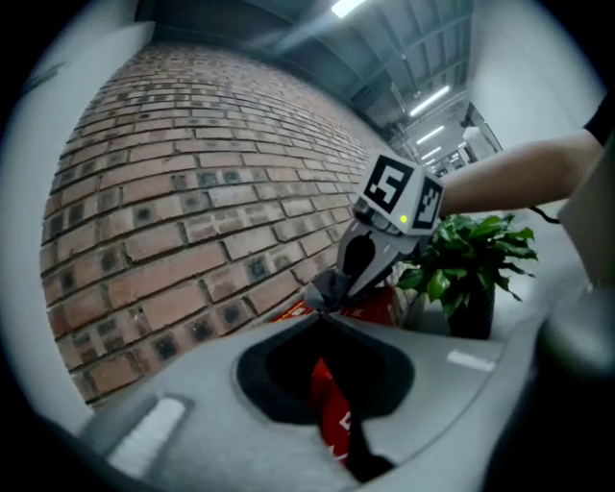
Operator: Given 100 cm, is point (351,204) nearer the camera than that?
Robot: yes
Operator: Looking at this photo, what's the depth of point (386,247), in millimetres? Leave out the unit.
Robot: 166
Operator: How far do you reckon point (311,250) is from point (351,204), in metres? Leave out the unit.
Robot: 0.348
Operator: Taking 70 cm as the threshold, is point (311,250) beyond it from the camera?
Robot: no
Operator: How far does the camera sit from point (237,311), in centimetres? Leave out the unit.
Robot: 24.2
